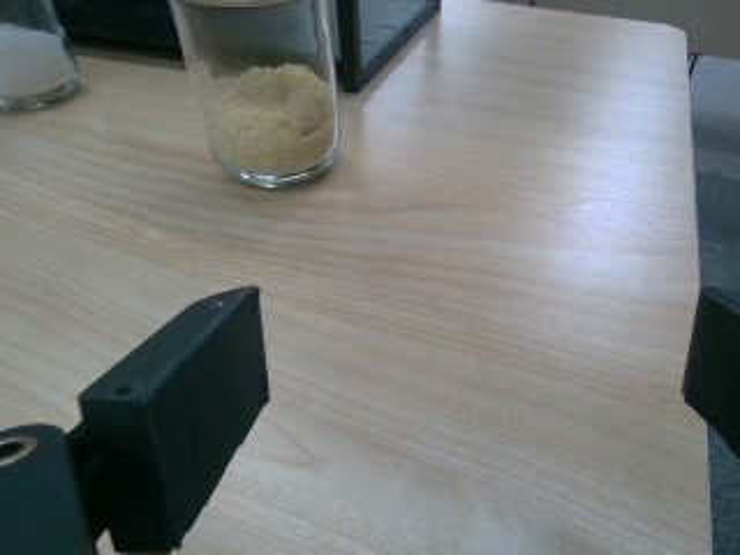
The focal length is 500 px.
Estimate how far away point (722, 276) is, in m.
1.182
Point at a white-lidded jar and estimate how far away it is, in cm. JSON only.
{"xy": [10, 63], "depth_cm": 26.3}
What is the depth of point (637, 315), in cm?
18.0
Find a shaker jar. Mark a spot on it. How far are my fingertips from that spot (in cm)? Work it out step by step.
Where the fingertips would meet: pixel (473, 306), depth ≈ 11.2 cm
Shaker jar: pixel (255, 45), depth ≈ 18.7 cm
Ahead = object depth − fingertip depth = 18.7 − 11.2 = 7.5 cm
Right of the fingertips ≈ -7.5 cm
Down from the fingertips ≈ -9.3 cm
Straight-line distance = √(ahead² + right² + down²) = √(7.5² + (-7.5)² + (-9.3)²) = 14.1 cm
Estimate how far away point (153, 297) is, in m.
0.179
